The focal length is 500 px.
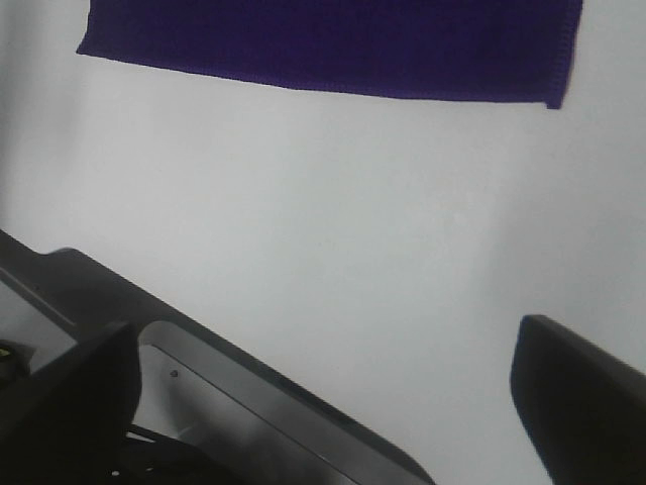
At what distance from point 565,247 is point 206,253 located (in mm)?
217

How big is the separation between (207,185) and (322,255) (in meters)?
0.095

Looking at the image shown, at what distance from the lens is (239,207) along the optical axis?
32.1 cm

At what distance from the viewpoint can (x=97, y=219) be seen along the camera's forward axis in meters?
0.389

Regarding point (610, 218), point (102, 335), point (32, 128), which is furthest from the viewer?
point (32, 128)

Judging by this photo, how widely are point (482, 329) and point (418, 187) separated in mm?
78

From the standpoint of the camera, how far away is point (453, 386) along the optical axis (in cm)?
26.3

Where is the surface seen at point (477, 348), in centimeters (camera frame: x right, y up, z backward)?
(7.8, -6.2, -25.4)

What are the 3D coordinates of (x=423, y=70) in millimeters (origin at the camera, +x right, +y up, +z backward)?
(50, 77, -253)

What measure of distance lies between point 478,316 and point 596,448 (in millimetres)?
166

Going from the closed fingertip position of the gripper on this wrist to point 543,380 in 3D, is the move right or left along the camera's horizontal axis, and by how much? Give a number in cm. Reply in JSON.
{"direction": "right", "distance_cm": 4.6}

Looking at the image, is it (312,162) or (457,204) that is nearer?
(457,204)

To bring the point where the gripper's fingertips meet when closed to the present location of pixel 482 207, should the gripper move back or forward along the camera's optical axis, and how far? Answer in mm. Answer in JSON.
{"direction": "forward", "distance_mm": 126}

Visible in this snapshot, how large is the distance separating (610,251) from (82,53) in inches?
14.44

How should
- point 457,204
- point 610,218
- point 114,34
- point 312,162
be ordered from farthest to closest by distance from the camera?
1. point 114,34
2. point 312,162
3. point 457,204
4. point 610,218

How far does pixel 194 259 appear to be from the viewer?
0.345 meters

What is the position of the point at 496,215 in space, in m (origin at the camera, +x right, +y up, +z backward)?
(0.083, 0.004, -0.243)

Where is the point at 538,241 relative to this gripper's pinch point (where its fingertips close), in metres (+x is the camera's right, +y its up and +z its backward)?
(0.099, 0.023, -0.115)

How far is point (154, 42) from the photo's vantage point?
0.341m

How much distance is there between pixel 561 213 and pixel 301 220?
13.9 cm

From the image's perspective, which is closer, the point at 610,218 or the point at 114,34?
the point at 610,218

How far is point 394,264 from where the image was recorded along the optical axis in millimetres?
272

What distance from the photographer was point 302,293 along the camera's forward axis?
0.997ft

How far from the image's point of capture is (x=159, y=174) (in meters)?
0.352

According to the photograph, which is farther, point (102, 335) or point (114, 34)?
point (114, 34)

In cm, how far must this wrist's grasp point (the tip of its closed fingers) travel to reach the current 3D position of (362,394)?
18.4

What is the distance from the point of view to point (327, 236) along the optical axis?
0.955 ft
